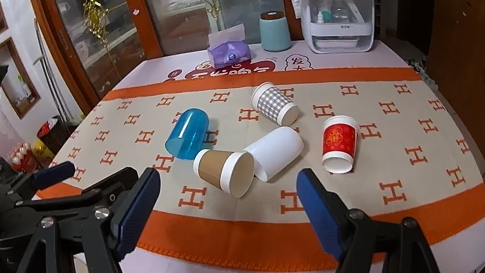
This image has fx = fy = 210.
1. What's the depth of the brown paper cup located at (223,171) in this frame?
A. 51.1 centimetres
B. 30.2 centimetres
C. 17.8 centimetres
B. 30.2 centimetres
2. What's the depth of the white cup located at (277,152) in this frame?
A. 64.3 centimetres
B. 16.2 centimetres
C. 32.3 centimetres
C. 32.3 centimetres
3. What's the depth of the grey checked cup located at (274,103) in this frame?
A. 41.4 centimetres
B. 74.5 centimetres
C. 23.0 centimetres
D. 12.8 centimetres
A. 41.4 centimetres
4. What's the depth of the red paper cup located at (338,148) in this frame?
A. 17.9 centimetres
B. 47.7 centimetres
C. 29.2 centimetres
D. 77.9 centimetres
C. 29.2 centimetres
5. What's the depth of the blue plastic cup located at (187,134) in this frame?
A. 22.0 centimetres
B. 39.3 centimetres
B. 39.3 centimetres
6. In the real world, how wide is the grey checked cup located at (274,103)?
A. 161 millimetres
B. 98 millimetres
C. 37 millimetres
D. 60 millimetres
D. 60 millimetres
